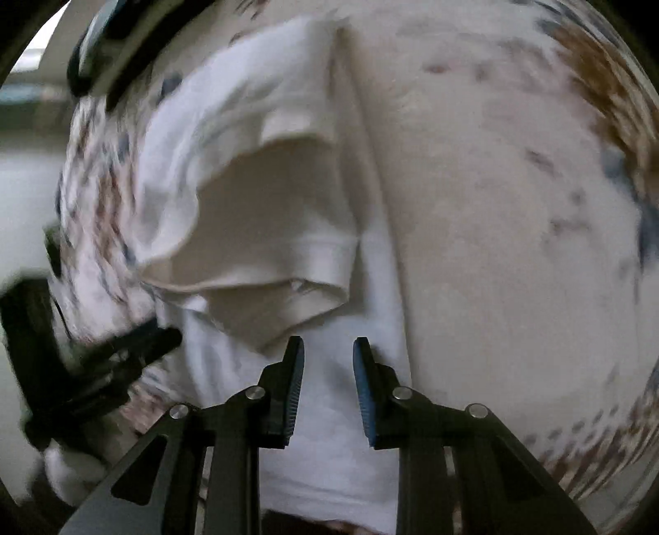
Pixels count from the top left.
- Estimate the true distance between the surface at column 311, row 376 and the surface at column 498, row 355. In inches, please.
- approx. 4 inches
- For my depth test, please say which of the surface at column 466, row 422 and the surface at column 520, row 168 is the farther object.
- the surface at column 520, row 168
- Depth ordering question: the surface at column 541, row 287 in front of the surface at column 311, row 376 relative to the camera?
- yes
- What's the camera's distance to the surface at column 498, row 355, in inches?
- approx. 4 inches
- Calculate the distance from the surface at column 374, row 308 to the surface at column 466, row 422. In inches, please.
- approx. 3 inches
